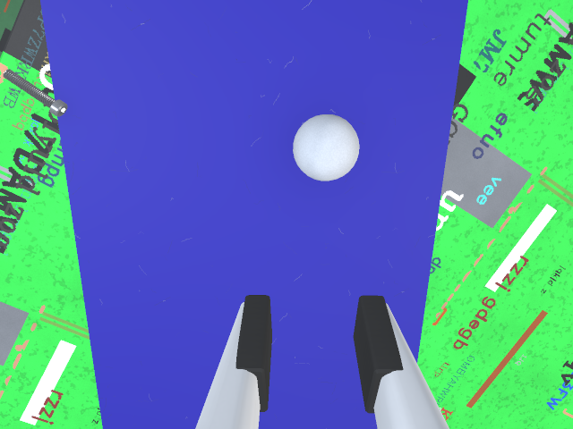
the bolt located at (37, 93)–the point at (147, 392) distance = 218 mm
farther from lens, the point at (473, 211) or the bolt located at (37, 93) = the point at (473, 211)
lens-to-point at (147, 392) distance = 265 mm
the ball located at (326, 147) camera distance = 191 mm
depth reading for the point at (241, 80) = 214 mm
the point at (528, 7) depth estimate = 223 mm
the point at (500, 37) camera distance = 226 mm
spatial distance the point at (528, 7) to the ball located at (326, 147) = 167 mm
